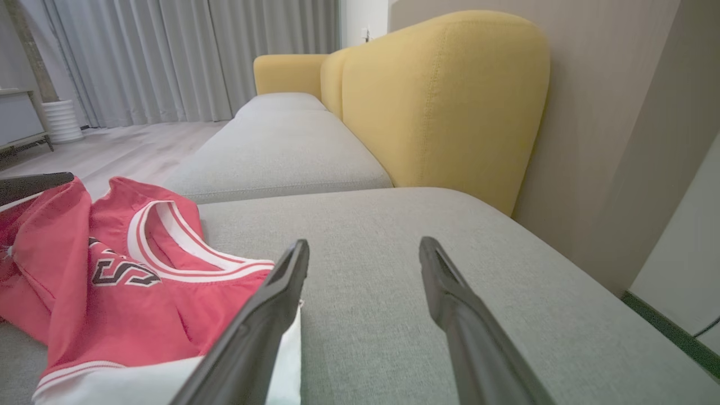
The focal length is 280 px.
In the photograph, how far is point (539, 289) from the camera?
27.9cm

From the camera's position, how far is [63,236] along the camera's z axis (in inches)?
9.24

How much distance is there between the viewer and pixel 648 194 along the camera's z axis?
53.6cm

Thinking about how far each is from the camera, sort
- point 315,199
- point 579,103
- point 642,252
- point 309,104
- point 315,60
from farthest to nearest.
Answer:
point 315,60 → point 309,104 → point 642,252 → point 579,103 → point 315,199

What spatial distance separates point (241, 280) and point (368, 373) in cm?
13.9

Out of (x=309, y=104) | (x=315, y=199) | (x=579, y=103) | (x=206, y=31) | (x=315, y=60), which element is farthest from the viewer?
(x=206, y=31)

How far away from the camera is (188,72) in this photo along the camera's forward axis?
309.9 centimetres

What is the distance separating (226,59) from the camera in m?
3.114

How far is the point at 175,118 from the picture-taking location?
330.1 centimetres

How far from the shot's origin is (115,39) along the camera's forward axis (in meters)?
2.812

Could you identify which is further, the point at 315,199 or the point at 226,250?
the point at 315,199

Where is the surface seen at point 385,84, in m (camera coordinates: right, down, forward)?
(0.067, -0.392, 0.771)

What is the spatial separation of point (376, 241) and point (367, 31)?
90.00 inches

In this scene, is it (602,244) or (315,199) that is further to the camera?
(602,244)

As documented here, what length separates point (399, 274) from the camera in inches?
11.43

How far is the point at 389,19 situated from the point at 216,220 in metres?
1.743

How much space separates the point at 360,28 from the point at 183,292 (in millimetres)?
2639

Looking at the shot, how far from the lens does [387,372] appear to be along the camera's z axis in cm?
20.0

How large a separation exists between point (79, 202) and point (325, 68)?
83.80 inches

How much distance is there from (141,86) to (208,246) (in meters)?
3.957

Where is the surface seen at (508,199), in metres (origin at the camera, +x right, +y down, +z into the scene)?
(0.380, -0.064, 0.709)

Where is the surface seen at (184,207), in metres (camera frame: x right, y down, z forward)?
(-0.214, -0.021, 0.332)

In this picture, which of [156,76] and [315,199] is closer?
[315,199]
